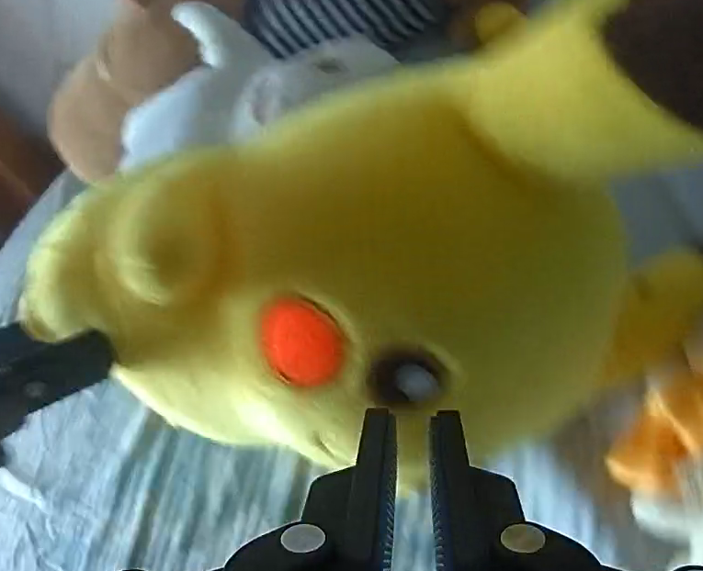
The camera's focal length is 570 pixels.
Which has the lower depth value, the spot at (x=662, y=394) or the spot at (x=456, y=20)?
The spot at (x=662, y=394).
What's the depth to the spot at (x=108, y=127), in metres?
~0.469 m.
In this photo, does the spot at (x=63, y=550) lie less than 0.2 m from the point the shot was taken from?
No.
